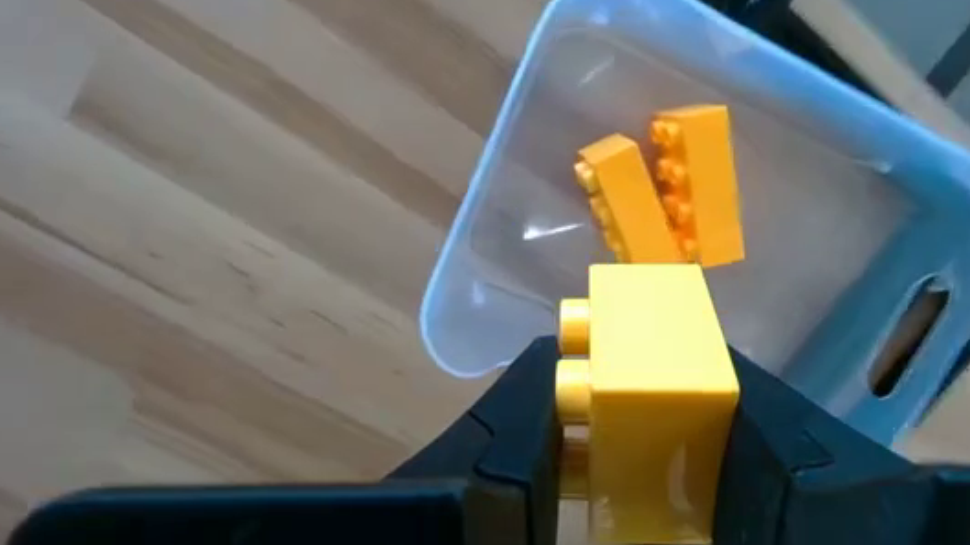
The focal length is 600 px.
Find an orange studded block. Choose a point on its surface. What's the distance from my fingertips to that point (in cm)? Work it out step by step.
Where the fingertips would meet: at (623, 361), depth ~ 10.9 cm
Orange studded block: at (688, 129), depth ~ 23.3 cm
Ahead = object depth - fingertip depth = 23.3 - 10.9 = 12.4 cm
Right of the fingertips ~ 3.8 cm
Down from the fingertips ~ -7.0 cm
Total distance = sqrt(ahead**2 + right**2 + down**2) = sqrt(12.4**2 + 3.8**2 + (-7.0)**2) = 14.7 cm
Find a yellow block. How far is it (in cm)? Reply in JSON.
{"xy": [651, 389], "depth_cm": 7.9}
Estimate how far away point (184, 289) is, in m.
0.257
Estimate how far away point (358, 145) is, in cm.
24.9
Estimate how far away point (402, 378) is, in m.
0.286
